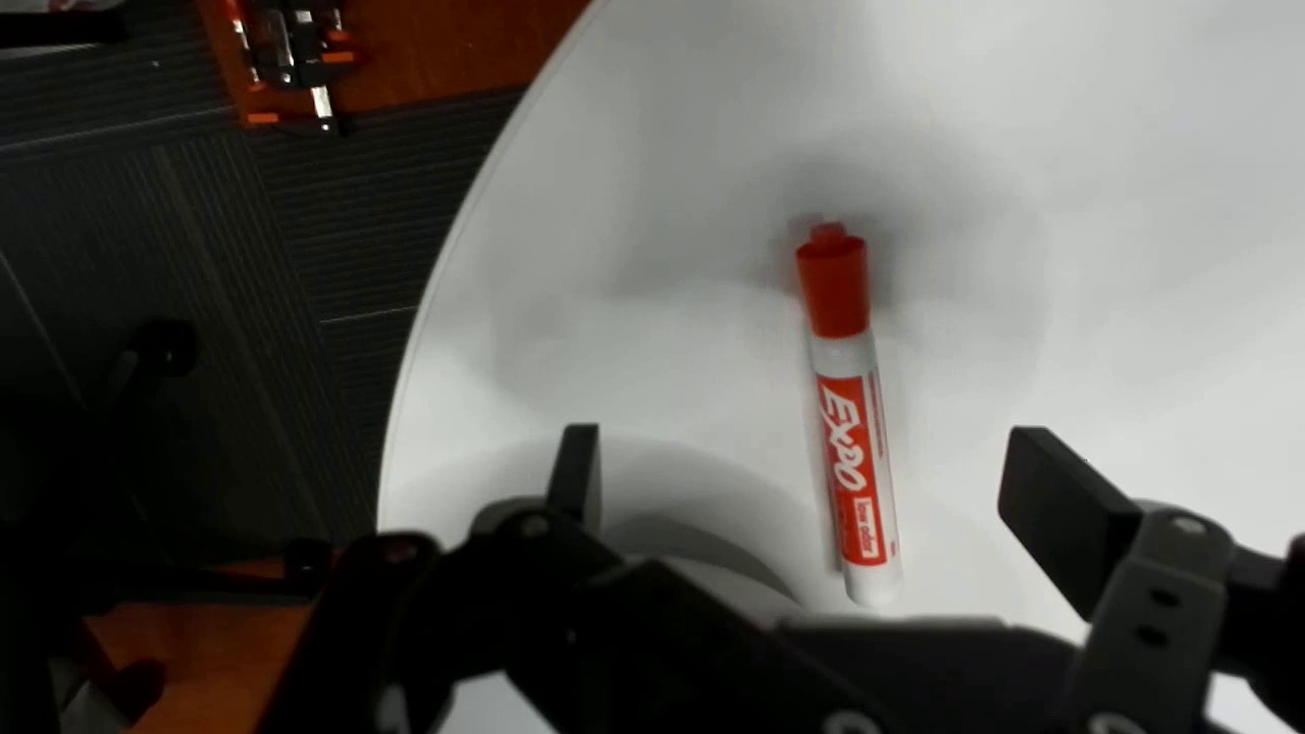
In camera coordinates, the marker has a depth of 21 centimeters.
